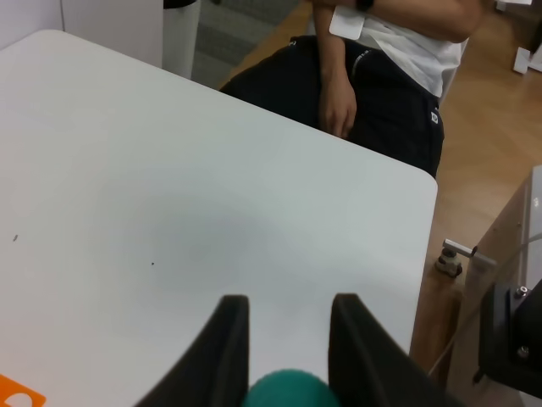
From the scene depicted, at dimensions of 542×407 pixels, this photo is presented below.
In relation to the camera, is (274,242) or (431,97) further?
(431,97)

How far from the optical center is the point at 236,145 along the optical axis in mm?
554

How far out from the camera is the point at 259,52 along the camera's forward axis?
1.965m

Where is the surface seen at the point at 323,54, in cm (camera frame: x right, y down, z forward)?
(9.8, -27.7, 98.2)

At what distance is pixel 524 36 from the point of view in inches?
105.76

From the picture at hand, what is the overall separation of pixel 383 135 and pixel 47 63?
1.862 feet

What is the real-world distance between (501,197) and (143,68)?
142.6cm

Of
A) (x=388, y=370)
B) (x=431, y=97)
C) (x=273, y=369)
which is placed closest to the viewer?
(x=388, y=370)

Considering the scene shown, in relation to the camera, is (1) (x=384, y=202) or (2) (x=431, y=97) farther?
(2) (x=431, y=97)

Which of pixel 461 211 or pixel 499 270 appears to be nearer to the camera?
pixel 499 270

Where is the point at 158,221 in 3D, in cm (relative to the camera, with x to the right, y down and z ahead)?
(-10.0, 1.9, 46.0)

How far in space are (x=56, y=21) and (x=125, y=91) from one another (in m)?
0.154

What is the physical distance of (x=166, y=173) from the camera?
50.5cm

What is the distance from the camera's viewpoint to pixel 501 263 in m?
1.070

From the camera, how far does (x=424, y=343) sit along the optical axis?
4.028ft

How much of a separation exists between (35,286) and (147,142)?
0.628ft

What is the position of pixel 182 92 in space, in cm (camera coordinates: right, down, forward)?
(-10.4, -12.6, 60.3)

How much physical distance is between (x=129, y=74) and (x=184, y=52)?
54.1cm

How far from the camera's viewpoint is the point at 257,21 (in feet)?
7.024

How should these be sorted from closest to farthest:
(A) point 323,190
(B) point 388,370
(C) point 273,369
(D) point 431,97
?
(B) point 388,370, (C) point 273,369, (A) point 323,190, (D) point 431,97

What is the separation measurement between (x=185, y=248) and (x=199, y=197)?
0.209 ft

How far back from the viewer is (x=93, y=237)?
435mm

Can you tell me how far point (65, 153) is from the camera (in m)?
0.499
